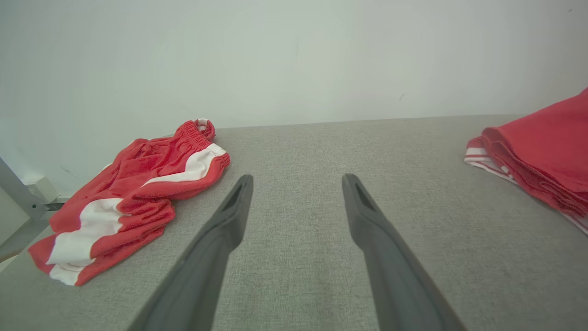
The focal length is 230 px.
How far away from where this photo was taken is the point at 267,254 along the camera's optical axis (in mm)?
199

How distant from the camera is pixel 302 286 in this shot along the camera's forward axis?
0.178m

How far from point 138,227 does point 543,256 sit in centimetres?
36.4

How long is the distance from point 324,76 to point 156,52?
15.79 inches

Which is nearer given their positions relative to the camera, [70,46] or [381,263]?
[381,263]

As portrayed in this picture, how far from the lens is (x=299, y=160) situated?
0.310 meters

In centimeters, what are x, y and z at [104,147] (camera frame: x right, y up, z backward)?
(-56.2, 8.3, -63.9)

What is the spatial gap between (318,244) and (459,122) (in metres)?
0.376

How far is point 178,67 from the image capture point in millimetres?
530

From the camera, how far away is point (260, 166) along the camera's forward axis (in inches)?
12.04

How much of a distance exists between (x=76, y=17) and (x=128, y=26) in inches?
4.77

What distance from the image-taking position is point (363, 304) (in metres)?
0.164

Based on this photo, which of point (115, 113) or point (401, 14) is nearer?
point (401, 14)

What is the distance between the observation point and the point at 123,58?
0.517m

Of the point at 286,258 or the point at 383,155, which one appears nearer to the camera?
the point at 286,258

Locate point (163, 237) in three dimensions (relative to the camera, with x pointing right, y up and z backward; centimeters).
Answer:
(-13.2, -6.3, -22.2)

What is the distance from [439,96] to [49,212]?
1.231 m

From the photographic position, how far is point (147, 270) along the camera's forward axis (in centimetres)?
19.7

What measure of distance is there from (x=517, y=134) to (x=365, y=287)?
0.258 meters

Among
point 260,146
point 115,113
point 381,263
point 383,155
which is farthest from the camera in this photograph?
point 115,113

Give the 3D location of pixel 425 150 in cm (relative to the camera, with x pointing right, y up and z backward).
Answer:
(18.4, 3.6, -31.2)

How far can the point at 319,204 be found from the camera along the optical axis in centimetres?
24.0

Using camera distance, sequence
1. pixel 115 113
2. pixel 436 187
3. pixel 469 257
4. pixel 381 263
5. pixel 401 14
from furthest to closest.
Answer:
pixel 115 113 → pixel 401 14 → pixel 436 187 → pixel 469 257 → pixel 381 263
